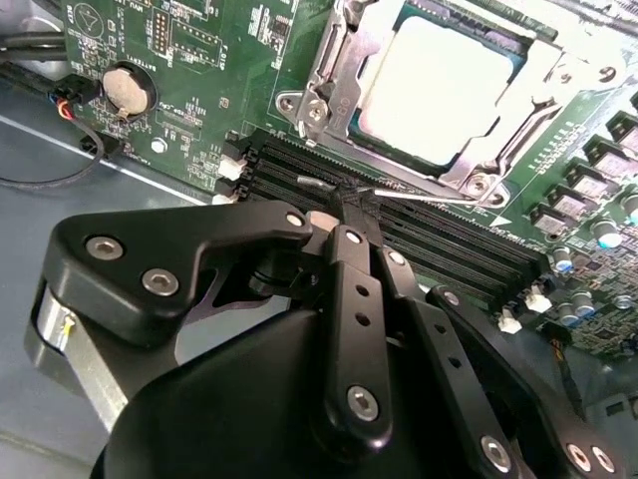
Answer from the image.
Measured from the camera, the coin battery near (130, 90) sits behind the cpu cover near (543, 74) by 4 cm.
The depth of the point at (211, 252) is 9 cm.
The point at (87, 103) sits 17 cm from the camera.
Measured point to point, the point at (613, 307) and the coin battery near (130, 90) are 24 cm apart.
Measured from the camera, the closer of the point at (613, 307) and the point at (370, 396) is the point at (370, 396).
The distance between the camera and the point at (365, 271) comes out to 11 cm.
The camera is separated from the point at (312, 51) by 14 cm.
